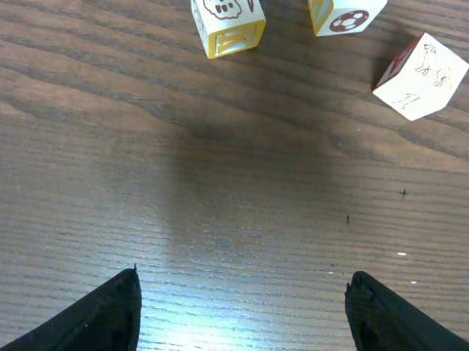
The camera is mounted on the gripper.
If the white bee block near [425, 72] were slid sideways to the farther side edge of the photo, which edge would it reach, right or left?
left

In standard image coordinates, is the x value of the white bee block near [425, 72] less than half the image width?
no

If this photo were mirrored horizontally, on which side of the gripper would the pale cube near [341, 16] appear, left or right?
left

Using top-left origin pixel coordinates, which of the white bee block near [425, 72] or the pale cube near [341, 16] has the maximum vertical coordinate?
the white bee block

